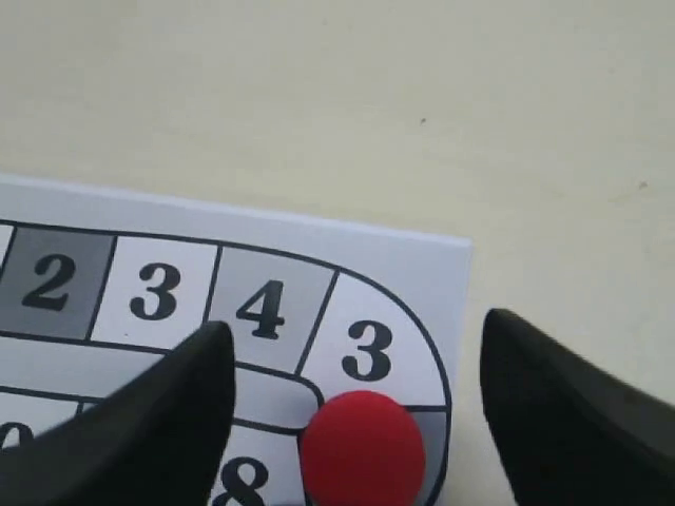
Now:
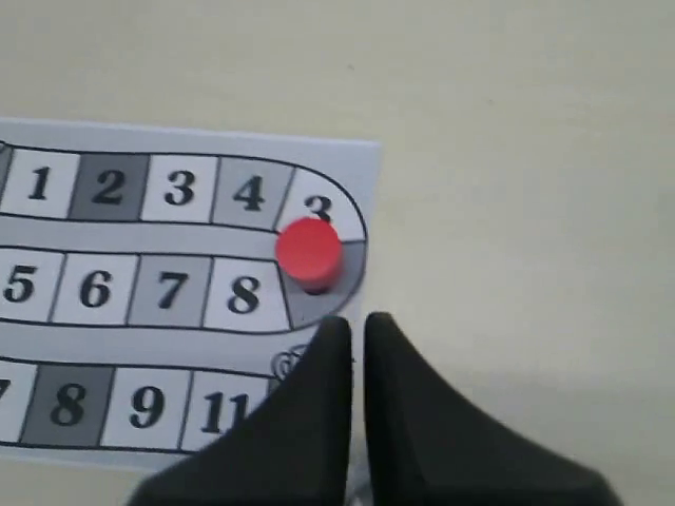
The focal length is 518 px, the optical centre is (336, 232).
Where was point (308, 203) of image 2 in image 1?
[355, 334]
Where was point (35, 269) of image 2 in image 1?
out of view
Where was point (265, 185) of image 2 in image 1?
[287, 296]
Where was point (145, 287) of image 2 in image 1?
hidden
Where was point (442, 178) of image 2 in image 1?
[578, 308]
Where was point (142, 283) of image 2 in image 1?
hidden
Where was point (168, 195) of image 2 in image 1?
[136, 302]
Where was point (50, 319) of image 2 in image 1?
out of view
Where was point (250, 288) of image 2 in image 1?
[252, 480]
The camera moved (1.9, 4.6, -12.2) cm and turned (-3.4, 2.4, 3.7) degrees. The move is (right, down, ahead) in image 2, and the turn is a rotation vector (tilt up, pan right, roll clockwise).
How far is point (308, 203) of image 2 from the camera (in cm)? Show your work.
Same point in image 1: (355, 334)
Lens distortion: small
Corrected for the turn = (355, 334) rotated by (3.4, -2.4, -3.7) degrees = (339, 302)
Parallax in y = 302 - 203 = 99 px
Pixels from centre = 302 - 232 = 70 px
Depth = (focal length * move down - pixels from centre * move ahead) / parallax = (518 * 4.6 - 70 * (-12.2)) / 99 = (2382.8 - (-854)) / 99 = 3236.8 / 99 = 32.7 cm
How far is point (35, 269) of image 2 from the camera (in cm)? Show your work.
Same point in image 1: out of view, so can't triangulate
Depth by eye: about 32.7 cm
